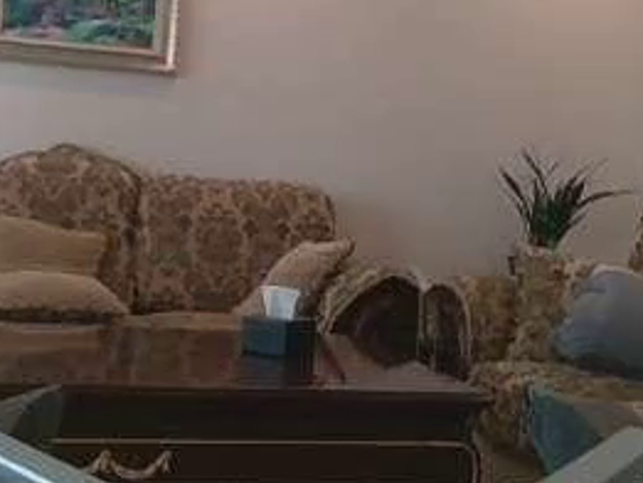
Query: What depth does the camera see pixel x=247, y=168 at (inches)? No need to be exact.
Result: 157
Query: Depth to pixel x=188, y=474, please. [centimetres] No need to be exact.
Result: 179
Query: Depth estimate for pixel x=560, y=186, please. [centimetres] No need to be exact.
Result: 441
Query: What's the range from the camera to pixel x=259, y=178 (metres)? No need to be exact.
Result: 4.00
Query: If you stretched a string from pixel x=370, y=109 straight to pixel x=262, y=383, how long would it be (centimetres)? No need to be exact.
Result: 247
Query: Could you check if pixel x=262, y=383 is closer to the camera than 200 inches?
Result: yes
